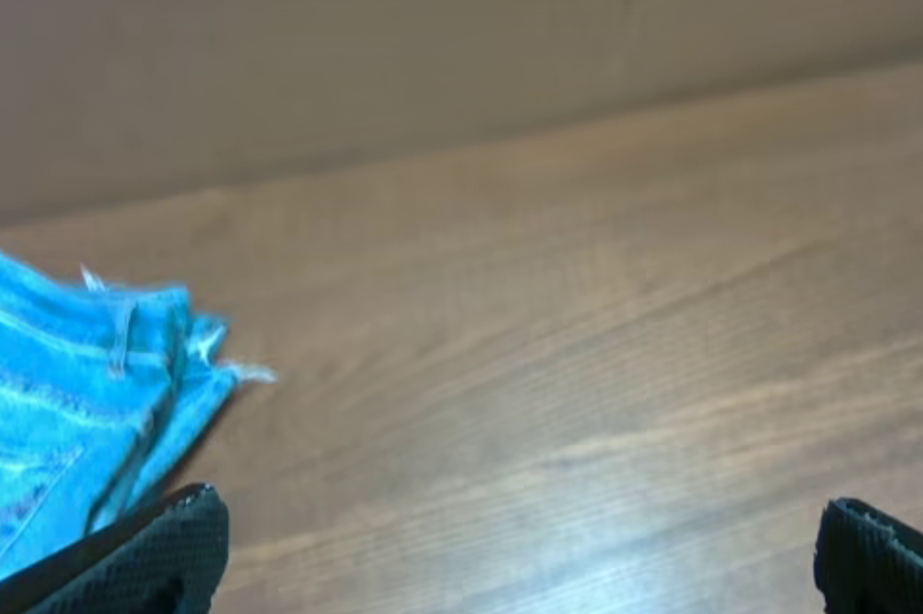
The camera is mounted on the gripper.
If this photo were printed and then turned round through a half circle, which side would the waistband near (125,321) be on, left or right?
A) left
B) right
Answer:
B) right
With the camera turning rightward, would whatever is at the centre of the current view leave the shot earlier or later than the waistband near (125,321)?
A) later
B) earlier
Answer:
A) later
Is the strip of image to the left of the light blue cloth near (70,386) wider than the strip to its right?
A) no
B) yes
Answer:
A) no
